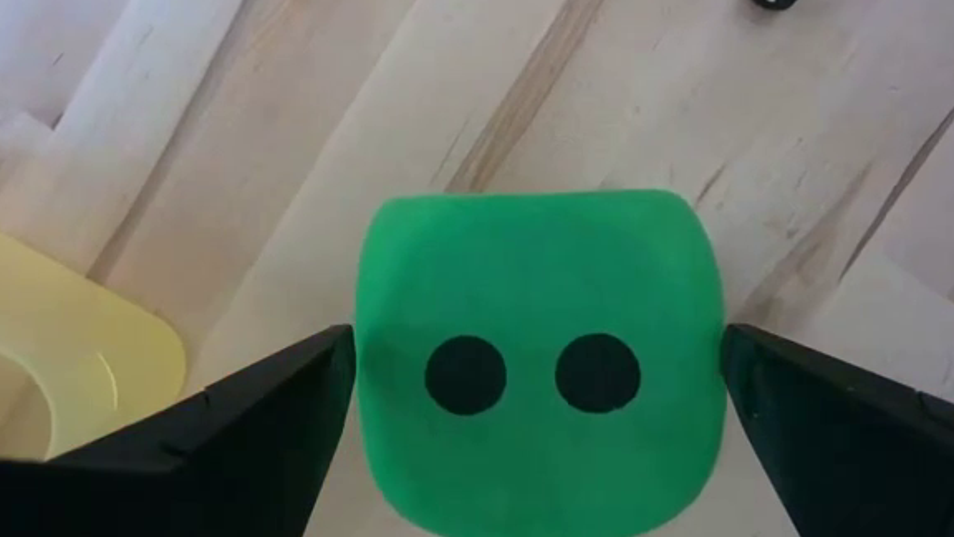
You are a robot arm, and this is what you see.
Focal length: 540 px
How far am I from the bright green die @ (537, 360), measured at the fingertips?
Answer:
0.004 meters
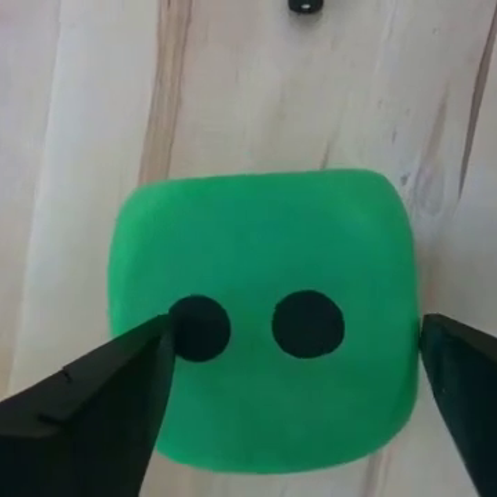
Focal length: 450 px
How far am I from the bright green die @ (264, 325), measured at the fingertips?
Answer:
0.009 meters
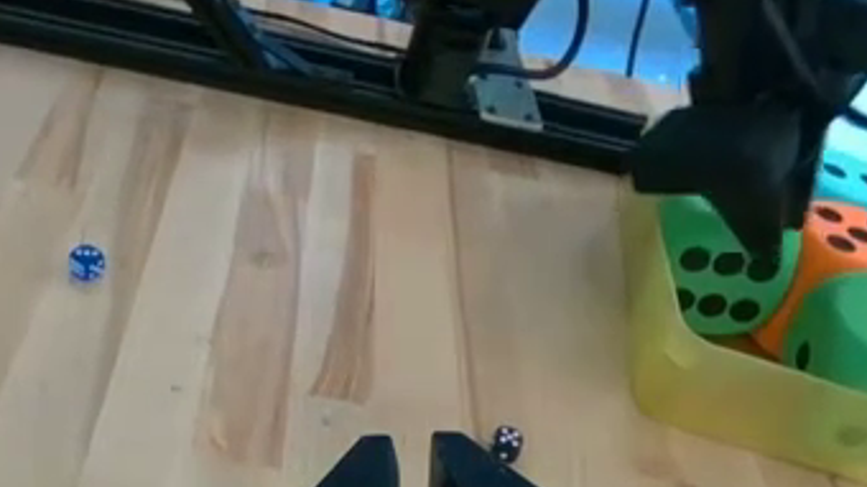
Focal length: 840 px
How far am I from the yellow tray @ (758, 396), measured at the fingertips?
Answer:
0.403 meters
